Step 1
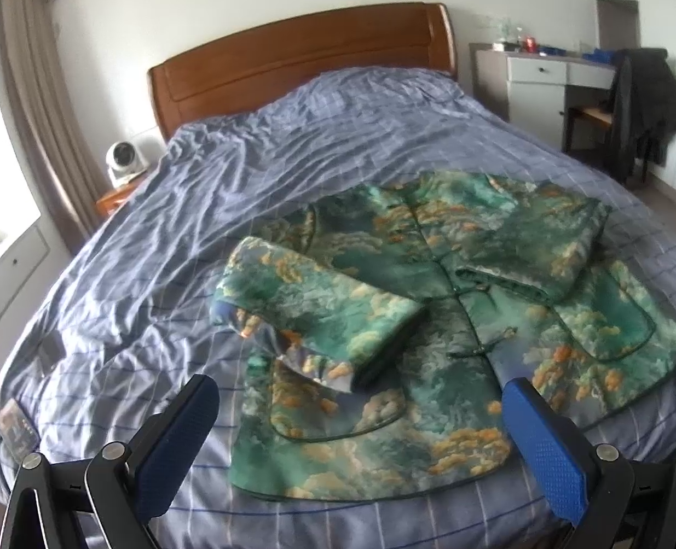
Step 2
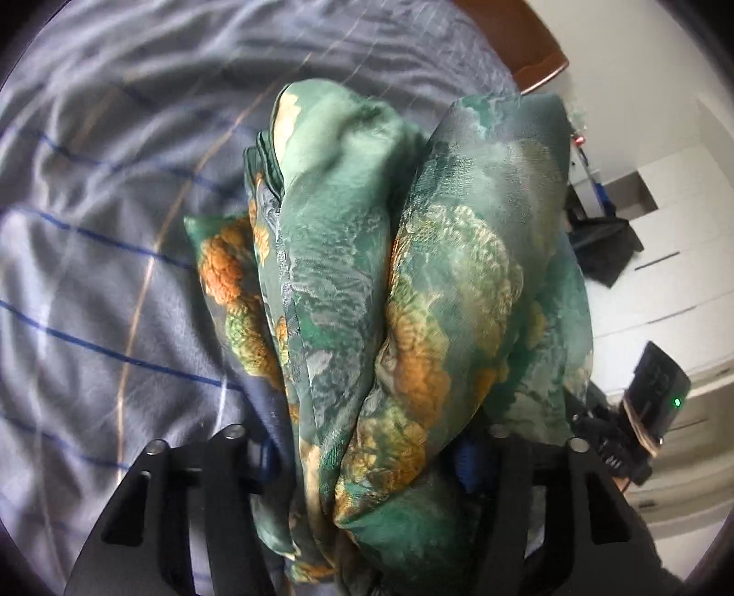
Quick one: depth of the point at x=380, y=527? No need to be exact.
Approximately 6 cm
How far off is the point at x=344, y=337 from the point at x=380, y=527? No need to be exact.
Approximately 6 cm
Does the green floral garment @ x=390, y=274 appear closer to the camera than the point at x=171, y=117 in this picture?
Yes
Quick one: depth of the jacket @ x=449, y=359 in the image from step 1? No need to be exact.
Approximately 35 cm
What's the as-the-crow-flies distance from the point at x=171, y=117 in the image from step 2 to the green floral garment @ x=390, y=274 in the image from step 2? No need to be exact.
Approximately 15 cm
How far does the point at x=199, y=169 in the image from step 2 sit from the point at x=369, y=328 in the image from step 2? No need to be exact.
Approximately 12 cm
